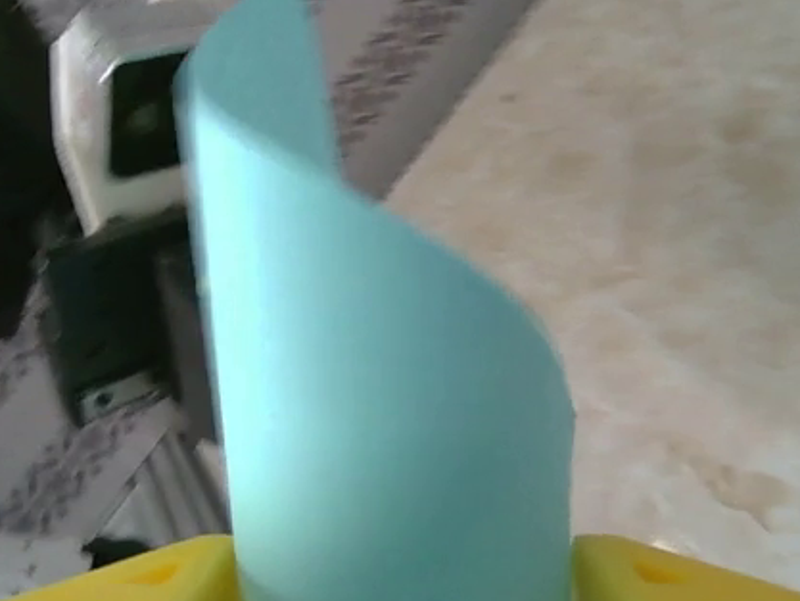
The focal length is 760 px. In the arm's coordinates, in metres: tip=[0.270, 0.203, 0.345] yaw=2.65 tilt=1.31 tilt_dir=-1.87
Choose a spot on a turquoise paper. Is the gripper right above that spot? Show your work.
Turquoise paper: pixel (396, 411)
Going straight down, the gripper lands at: (408, 570)
Error right in the picture: about 0.018 m
Error up in the picture: about 0.000 m
Picture right, in the arm's axes = (cos(yaw), sin(yaw)) = (cos(2.65), sin(2.65)) = (-0.882, 0.472)
Picture up, in the arm's axes = (-sin(yaw), cos(yaw)) = (-0.472, -0.882)
Move = error right * picture right + error up * picture up = 0.018 * (-0.882, 0.472) + 0.000 * (-0.472, -0.882) = (-0.016, 0.008) m
Target = tip + move = (0.270, 0.203) + (-0.016, 0.008) = (0.254, 0.211) m
Length of the move = sqrt((-0.016)^2 + 0.008^2) = 0.018 m
Lined up (within 0.02 m)? 0.018 < 0.02, so yes
